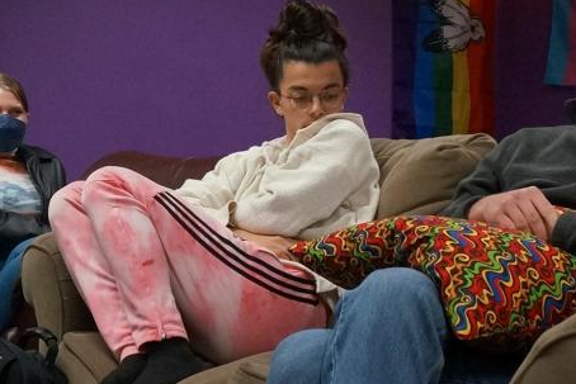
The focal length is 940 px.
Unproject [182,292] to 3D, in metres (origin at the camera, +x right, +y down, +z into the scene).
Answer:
(-0.18, 0.17, 1.60)

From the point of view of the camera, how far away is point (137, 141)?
3970 millimetres

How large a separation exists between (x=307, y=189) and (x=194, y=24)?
2.46m

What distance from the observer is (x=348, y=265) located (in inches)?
52.3

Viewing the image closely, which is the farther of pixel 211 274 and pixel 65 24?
pixel 65 24

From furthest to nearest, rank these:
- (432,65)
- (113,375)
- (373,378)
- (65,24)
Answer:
(432,65) > (65,24) > (113,375) > (373,378)

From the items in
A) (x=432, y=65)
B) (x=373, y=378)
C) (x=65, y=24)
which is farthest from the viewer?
(x=432, y=65)

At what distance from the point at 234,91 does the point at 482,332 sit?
3.22 m

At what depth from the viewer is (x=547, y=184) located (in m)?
1.55

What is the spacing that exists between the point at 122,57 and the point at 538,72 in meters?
2.24

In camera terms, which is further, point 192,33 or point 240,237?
point 192,33

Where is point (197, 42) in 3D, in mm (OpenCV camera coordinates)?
(-384, -637, 4107)

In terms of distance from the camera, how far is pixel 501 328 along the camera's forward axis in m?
1.12

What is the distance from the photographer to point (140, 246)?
62.5 inches

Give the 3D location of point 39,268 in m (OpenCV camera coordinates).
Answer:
(-0.48, 0.15, 1.86)

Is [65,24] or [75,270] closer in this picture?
[75,270]

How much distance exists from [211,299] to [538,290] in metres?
0.60

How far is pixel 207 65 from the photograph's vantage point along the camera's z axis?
415cm

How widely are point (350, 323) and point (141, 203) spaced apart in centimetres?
60

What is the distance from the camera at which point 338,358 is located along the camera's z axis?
1131 millimetres

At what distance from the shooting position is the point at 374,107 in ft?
15.8

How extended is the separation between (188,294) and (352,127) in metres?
0.52

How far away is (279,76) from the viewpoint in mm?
2008
